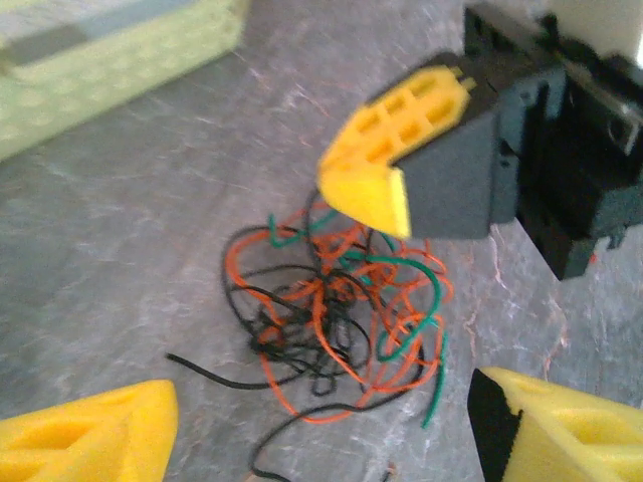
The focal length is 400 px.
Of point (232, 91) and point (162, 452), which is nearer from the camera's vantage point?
point (162, 452)

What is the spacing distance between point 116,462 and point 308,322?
0.148 meters

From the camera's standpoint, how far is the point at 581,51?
13.3 cm

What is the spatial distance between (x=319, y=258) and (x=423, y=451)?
0.398 feet

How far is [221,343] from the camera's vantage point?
0.201 meters

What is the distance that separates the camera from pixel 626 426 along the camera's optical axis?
0.213ft

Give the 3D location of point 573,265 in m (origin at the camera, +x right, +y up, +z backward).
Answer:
(0.091, -0.008, -0.138)

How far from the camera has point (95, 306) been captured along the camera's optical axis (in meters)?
0.187

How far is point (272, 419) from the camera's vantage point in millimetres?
196

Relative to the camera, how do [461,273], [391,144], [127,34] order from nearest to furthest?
[391,144] → [127,34] → [461,273]

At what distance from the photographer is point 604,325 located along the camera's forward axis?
295 mm

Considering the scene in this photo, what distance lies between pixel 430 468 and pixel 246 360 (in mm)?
117

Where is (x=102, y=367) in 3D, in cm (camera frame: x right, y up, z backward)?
(-9.8, -5.7, -18.0)

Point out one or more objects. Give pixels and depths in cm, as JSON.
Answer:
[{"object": "knot", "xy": [337, 311], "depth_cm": 22.3}]

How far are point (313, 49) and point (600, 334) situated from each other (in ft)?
0.982

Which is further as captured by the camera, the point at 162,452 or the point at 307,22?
the point at 307,22

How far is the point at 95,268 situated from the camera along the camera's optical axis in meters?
0.192

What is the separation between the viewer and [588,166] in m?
0.120
